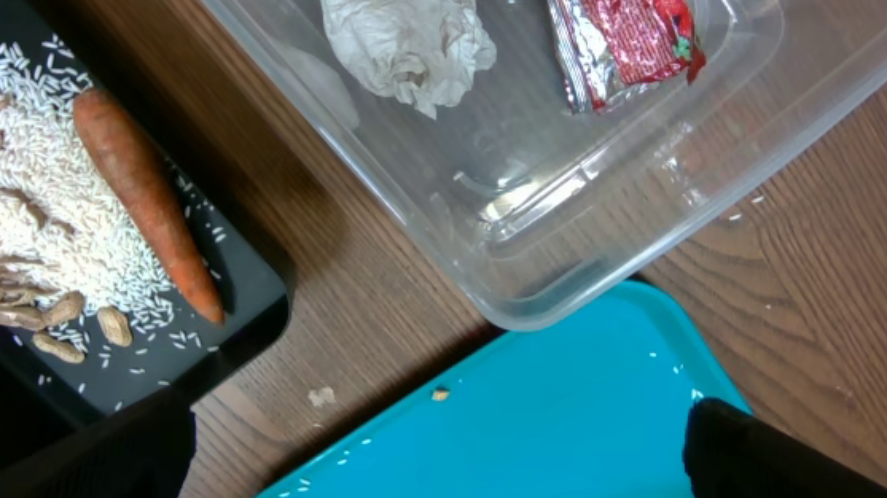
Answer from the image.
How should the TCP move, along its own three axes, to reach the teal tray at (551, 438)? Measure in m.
Roughly 0.066m to the right, 0.172m down and 0.154m forward.
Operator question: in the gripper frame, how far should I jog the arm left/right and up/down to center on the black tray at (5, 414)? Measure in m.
The in-plane displacement from the gripper axis to the black tray at (5, 414) amounts to 0.236m to the left and 0.137m down.
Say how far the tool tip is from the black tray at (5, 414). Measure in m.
0.304m, roughly.
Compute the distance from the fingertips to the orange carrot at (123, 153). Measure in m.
0.212m away.
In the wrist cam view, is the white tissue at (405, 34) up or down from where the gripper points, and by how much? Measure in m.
It's 0.054m up.
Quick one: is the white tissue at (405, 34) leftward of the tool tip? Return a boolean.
True
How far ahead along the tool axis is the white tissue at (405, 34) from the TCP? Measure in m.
About 0.153m along the axis.
